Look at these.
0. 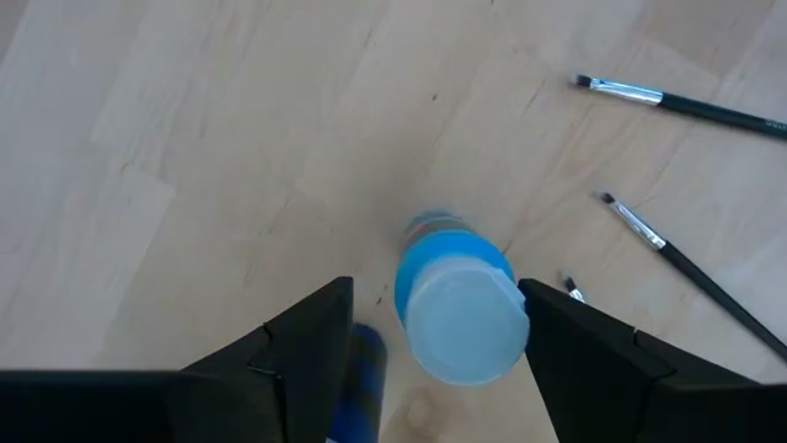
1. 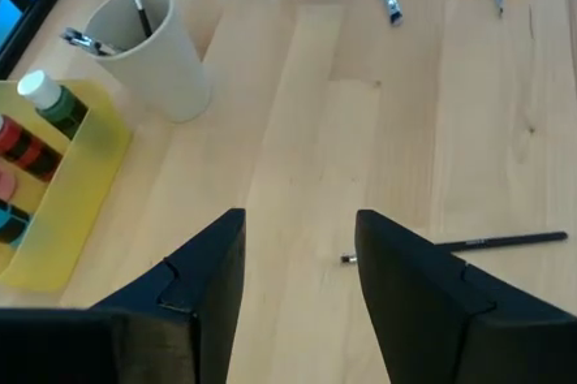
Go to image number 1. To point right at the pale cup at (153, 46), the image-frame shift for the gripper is up.
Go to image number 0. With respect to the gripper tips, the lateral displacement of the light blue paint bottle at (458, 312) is 0.3 centimeters to the right.
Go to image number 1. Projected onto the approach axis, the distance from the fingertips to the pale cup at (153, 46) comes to 23.2 centimeters.
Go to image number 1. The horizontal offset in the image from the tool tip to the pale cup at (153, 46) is 9.3 centimeters to the left.
